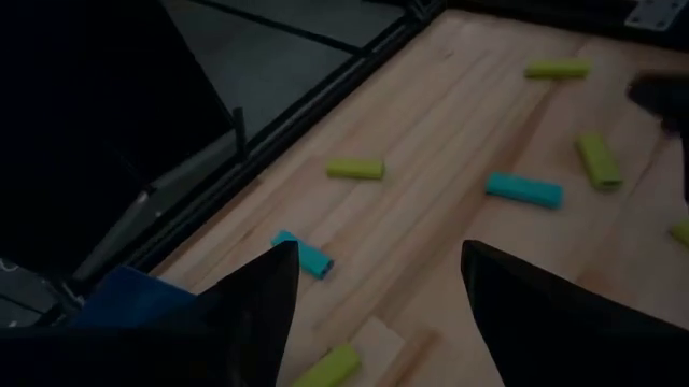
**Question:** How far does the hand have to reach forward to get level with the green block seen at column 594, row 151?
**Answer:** about 290mm

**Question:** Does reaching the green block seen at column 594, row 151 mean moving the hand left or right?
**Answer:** right

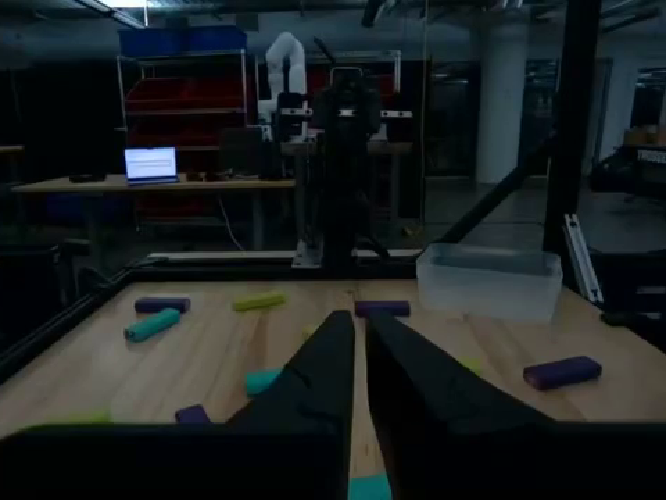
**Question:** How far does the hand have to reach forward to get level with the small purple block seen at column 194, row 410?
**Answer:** about 229mm

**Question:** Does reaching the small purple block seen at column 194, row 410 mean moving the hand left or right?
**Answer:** left

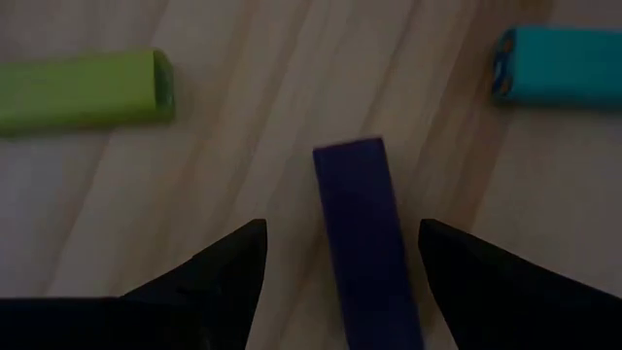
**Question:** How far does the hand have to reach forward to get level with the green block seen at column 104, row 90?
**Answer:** about 14mm

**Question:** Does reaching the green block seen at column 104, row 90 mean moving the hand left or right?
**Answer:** left

